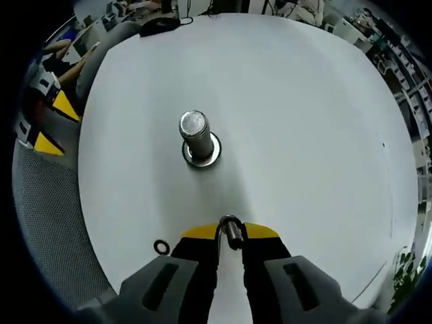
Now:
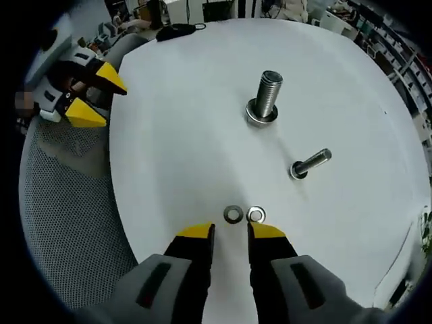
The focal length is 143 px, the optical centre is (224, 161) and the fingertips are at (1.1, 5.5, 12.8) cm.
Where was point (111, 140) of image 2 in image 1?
[82, 145]
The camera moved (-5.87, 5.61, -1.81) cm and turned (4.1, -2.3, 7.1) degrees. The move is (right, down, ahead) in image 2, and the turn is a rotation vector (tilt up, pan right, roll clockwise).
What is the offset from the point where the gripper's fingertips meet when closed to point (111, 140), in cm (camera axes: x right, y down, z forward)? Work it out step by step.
Match in image 1: (82, 145)
Lens distortion: too large to triangulate
Depth by eye ≈ 16.7 cm
Right of the camera ≈ -17.6 cm
Down from the camera ≈ -3.3 cm
Offset = (right, down, depth) − fingertips = (-17.6, -3.3, 16.7) − (1.1, 5.5, 12.8) = (-18.7, -8.8, 3.9) cm
Would closing now pinch that exact spot? no
